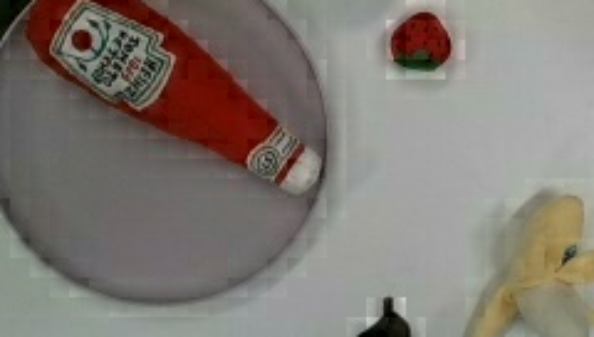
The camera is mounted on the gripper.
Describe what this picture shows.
A plush Heinz ketchup bottle lies on a round greyish plate on a pale surface, with a toy strawberry, a plush banana and part of a dark object nearby.
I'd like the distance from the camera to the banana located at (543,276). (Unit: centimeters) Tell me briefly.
From where the picture was taken, the banana located at (543,276) is about 53.8 centimetres away.
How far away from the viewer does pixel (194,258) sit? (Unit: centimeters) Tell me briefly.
Pixel (194,258) appears at a camera distance of 57.6 centimetres.
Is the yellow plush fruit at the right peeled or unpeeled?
partly peeled
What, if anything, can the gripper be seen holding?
nothing visible
